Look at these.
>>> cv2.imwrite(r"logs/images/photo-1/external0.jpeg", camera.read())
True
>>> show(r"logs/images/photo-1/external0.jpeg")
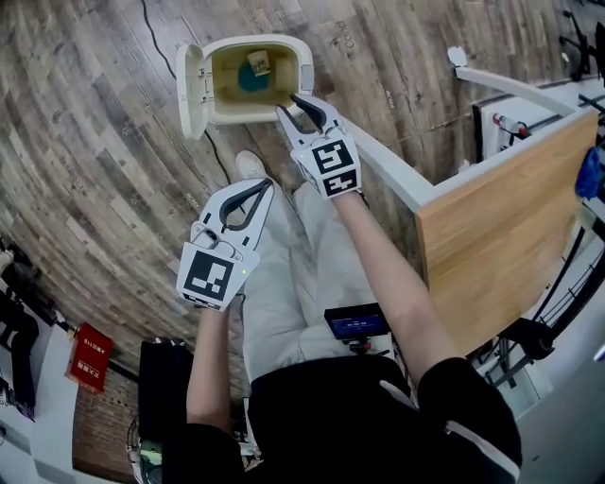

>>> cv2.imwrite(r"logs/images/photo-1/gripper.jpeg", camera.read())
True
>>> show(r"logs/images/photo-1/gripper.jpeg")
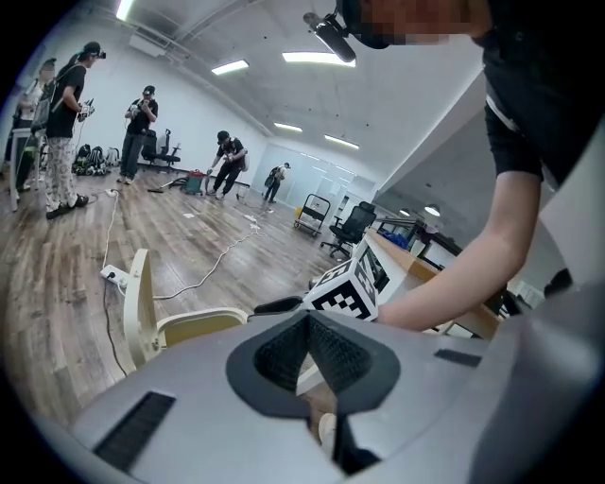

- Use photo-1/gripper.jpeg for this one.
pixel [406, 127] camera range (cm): 259.4
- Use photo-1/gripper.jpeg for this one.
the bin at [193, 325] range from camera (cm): 28.5
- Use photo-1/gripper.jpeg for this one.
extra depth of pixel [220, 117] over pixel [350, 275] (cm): 332.8
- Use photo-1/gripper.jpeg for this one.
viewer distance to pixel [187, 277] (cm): 77.7
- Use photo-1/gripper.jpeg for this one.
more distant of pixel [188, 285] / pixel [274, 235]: pixel [274, 235]
